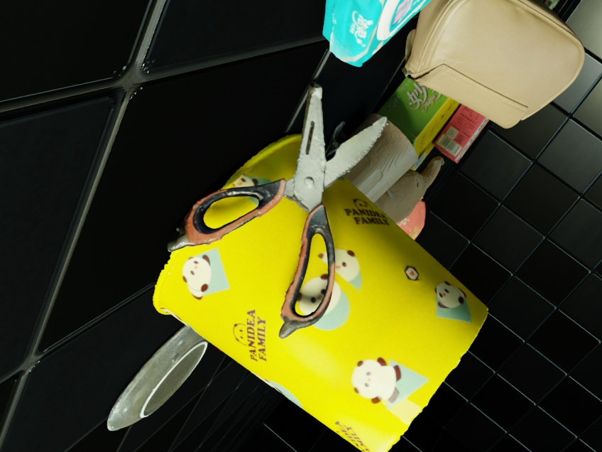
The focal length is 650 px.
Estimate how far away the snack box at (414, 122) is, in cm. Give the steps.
Opposite edges: (455, 101), (413, 169)
True size ≈ 11.8 cm
Size in pixels = √((455 − 413)² + (169 − 101)²) = 80 px
Distance from the camera = focal length × true size / size in pixels = 650 × 11.8 / 80 = 95.9 cm
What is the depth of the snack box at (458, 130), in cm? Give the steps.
Opposite edges: (475, 111), (443, 155)
True size ≈ 8.5 cm
Size in pixels = √((475 − 443)² + (155 − 111)²) = 54 px
Distance from the camera = focal length × true size / size in pixels = 650 × 8.5 / 54 = 102.3 cm
